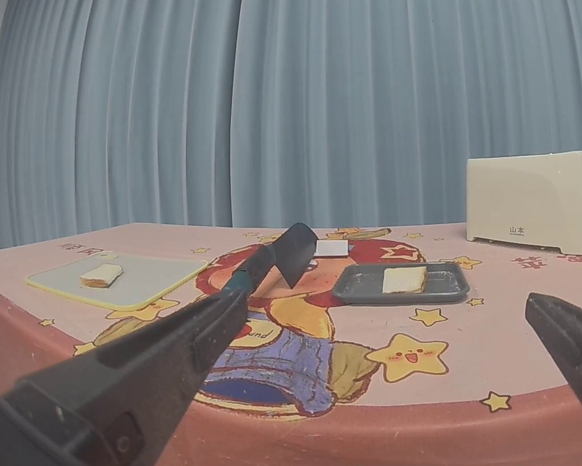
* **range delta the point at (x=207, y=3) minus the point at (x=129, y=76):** -0.26m
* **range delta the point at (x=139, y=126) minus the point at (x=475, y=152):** 0.55m
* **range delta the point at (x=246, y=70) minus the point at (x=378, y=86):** 0.16m
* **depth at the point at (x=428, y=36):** 0.96m
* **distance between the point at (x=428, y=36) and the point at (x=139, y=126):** 1.53m
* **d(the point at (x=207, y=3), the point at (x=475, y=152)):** 1.50m
